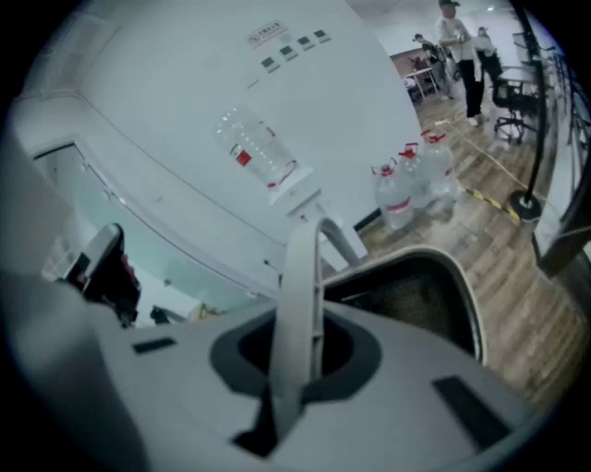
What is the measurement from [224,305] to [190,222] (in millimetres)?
1026

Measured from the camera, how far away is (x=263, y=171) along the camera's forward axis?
0.675 m

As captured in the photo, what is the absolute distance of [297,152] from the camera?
2.663ft

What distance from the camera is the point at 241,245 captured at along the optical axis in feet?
3.800

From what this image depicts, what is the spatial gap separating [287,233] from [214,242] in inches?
23.69

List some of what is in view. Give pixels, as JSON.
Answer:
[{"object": "handle", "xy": [297, 303]}]

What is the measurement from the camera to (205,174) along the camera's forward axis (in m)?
0.794

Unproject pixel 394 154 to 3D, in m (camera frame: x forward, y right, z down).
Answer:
(0.851, 0.741, -0.604)

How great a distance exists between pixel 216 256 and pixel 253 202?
1.675 feet

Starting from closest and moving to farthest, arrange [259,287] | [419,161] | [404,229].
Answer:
[419,161] → [404,229] → [259,287]

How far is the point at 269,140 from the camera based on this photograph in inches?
24.30

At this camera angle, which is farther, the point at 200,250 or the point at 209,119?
the point at 200,250

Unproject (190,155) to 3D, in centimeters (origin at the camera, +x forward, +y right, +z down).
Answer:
(70.6, -69.6, -51.1)

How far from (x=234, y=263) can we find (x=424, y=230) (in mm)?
1516

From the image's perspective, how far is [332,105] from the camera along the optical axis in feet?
2.165

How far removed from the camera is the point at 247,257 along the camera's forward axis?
3.995 ft

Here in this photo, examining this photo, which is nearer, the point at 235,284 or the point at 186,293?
the point at 235,284

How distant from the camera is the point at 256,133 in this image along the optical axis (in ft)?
1.868
